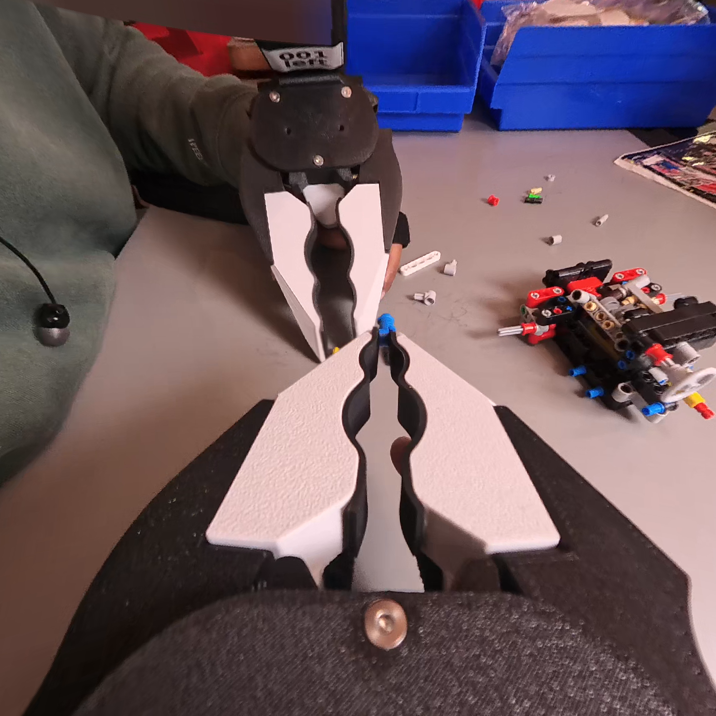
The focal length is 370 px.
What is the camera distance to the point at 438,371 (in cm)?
10.7

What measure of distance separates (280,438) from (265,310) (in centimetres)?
19.5

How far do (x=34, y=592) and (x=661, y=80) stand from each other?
27.24 inches

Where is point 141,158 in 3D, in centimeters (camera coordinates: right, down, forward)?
(-19.0, -17.7, 35.0)

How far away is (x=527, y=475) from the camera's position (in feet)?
0.237

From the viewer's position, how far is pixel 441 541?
0.225 feet

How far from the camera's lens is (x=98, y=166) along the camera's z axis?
0.282 m

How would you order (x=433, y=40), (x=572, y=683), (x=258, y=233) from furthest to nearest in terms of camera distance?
(x=433, y=40)
(x=258, y=233)
(x=572, y=683)

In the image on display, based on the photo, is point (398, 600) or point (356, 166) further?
point (356, 166)

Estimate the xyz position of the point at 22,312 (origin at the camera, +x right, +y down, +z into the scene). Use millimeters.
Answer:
(-170, -22, 203)

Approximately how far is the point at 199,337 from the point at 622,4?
0.665 metres

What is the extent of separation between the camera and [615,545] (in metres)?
0.059

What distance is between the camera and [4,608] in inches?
6.19

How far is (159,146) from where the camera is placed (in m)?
0.329

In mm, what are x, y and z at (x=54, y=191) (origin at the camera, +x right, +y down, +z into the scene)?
(-180, -100, 240)

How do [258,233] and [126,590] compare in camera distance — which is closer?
[126,590]

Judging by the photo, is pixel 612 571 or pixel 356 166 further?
pixel 356 166

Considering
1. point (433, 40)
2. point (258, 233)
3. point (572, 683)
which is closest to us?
point (572, 683)

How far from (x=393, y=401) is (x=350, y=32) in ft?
2.224

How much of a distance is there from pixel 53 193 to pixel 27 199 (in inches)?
0.75

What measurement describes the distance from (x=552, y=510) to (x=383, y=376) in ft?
0.520

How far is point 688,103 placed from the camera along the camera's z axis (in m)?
0.426

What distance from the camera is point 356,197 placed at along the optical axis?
0.712 feet
